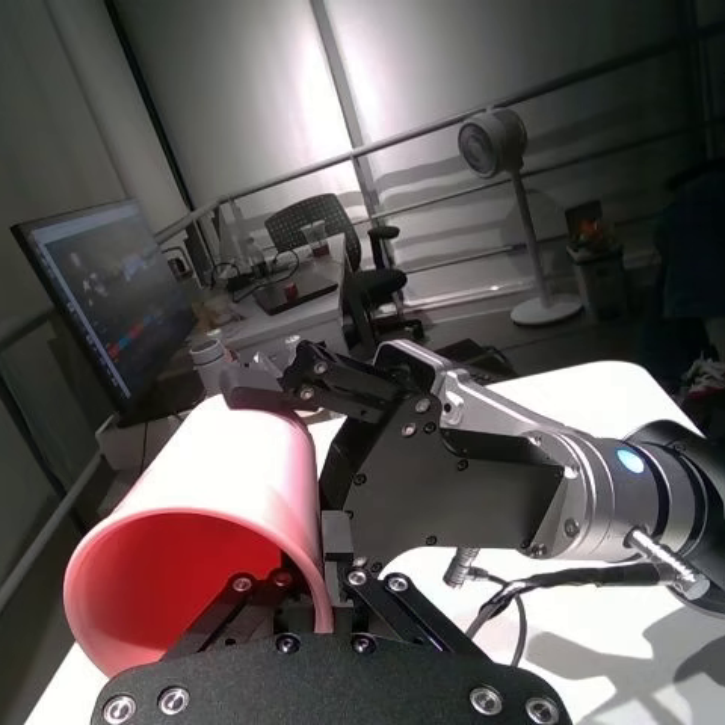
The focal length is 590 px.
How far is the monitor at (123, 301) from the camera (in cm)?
119.6
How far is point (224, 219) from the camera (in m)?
3.76
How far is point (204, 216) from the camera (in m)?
3.46
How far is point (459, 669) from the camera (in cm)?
10.1
